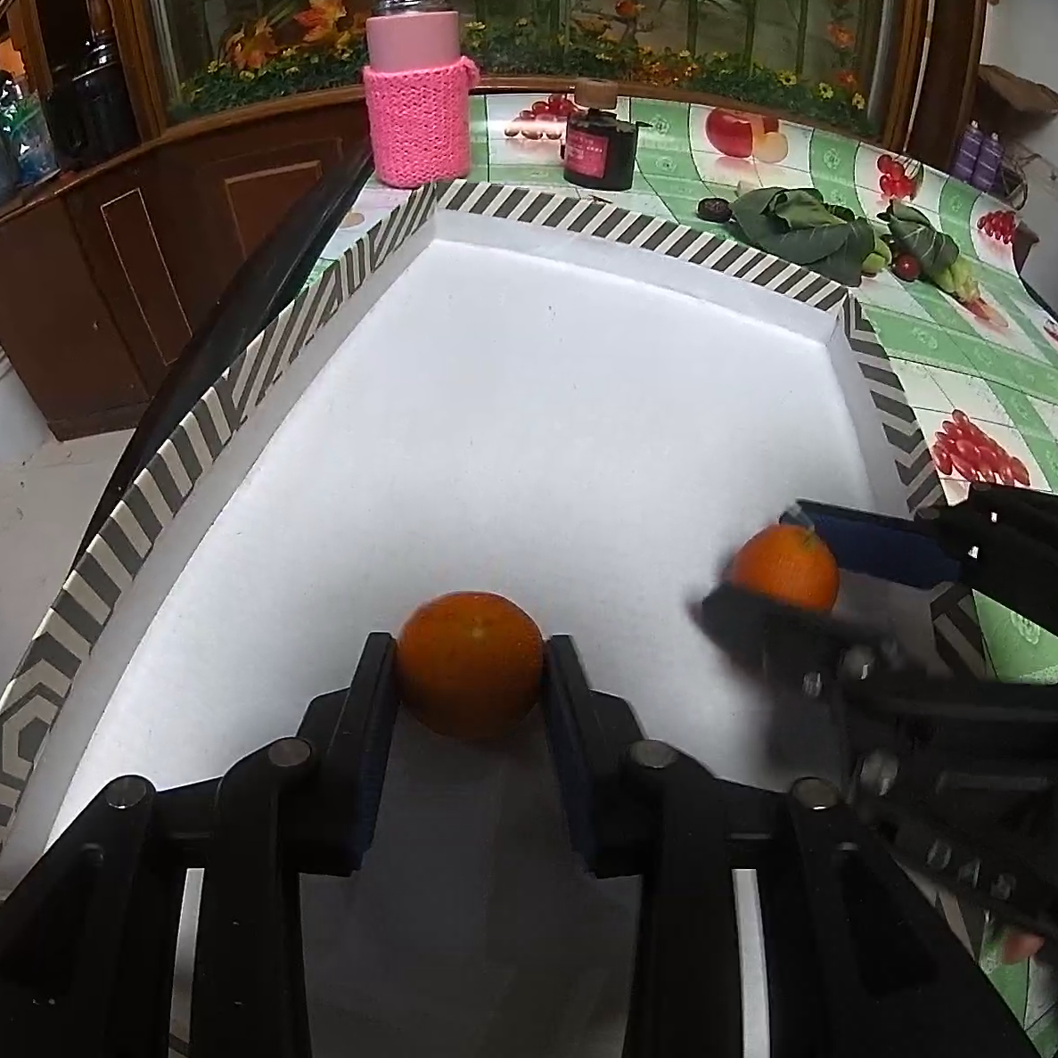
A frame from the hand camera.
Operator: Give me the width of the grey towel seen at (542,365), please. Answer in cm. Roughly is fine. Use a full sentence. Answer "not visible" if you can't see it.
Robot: not visible
Operator: At which pixel can you see a white foam tray, and how far away, in cm? Answer "not visible" if you can't see it.
Robot: (563,368), 21 cm
Operator: Point to a smooth orange. Answer "not visible" if you can't see it.
Robot: (469,675)
Operator: Point to the pink knit-sleeved jar, then give the depth in cm. Answer "not visible" if you can't see it.
Robot: (416,101), 30 cm
